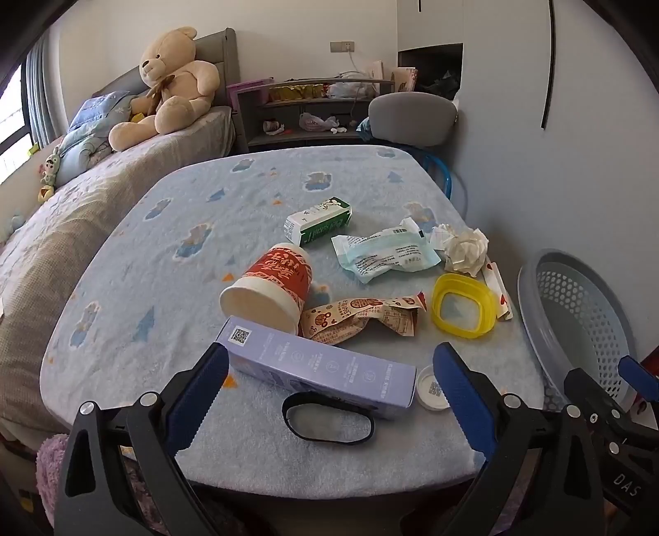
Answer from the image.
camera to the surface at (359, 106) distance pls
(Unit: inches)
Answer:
50.4 inches
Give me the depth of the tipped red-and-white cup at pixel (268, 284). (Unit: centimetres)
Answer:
19.0 centimetres
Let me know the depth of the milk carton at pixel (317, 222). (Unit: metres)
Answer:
0.304 metres
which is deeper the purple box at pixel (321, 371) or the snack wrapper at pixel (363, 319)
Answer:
the snack wrapper
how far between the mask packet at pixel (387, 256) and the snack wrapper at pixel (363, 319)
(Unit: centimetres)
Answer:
8.5 centimetres
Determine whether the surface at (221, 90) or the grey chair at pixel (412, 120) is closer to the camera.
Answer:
the grey chair at pixel (412, 120)
